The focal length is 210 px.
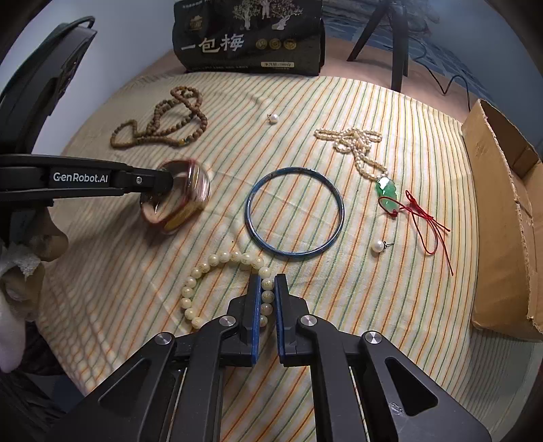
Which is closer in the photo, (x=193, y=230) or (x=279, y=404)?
(x=279, y=404)

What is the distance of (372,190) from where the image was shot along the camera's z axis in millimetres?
145

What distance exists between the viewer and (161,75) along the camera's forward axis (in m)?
0.293

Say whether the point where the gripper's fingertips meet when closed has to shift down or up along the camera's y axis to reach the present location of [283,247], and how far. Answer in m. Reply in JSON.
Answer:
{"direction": "up", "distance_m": 0.023}

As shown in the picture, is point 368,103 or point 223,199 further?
point 368,103

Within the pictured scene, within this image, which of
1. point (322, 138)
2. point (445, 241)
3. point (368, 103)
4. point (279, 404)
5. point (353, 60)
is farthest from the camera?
point (353, 60)

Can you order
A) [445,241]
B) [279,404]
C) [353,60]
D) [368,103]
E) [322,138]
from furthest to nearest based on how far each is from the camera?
[353,60]
[368,103]
[322,138]
[445,241]
[279,404]

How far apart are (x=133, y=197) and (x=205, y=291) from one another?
0.395 ft

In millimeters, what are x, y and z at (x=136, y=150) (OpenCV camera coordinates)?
(-151, -88, 197)

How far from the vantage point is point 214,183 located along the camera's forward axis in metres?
0.162

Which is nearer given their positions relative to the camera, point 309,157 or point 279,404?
point 279,404

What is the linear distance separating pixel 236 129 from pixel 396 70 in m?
0.252

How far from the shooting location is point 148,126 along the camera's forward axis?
20.8 cm

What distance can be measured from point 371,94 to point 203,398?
303 millimetres

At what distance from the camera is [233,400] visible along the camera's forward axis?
0.315 feet

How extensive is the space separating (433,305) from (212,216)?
0.174 m

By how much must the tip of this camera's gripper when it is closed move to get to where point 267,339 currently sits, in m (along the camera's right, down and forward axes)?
(-0.001, 0.031, -0.017)

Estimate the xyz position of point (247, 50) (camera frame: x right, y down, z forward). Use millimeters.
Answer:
(-28, -243, 214)

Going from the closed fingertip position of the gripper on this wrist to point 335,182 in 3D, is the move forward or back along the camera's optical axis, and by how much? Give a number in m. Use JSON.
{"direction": "forward", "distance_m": 0.022}

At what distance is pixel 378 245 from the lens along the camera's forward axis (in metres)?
0.123

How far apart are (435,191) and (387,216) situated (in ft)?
0.209

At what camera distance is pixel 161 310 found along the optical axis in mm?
125

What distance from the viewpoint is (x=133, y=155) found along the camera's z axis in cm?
19.4

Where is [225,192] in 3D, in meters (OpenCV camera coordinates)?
(-0.032, -0.026, 0.157)

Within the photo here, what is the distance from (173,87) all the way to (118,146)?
0.132 metres

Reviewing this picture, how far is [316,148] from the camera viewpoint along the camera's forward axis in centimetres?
16.6

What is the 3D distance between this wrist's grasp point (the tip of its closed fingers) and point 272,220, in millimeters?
43
